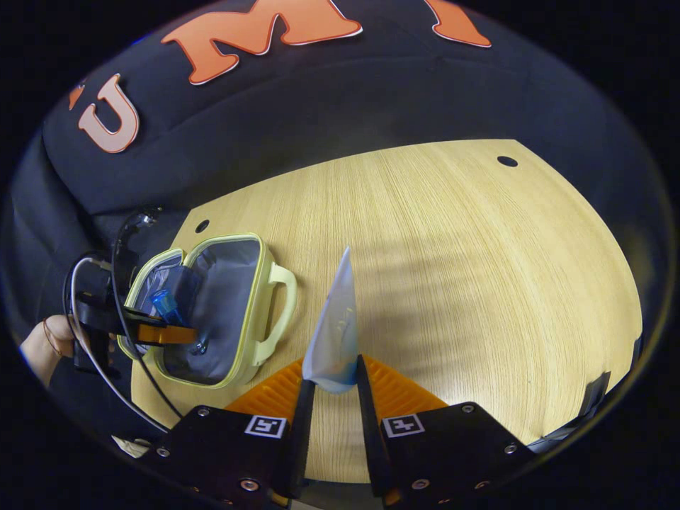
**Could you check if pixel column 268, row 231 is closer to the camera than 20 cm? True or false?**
false

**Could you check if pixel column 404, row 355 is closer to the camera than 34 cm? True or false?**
true

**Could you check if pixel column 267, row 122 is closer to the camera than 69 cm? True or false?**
true

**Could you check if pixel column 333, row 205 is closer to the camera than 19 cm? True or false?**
false

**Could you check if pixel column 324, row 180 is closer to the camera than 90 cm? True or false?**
true

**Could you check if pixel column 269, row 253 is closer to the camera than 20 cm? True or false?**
false

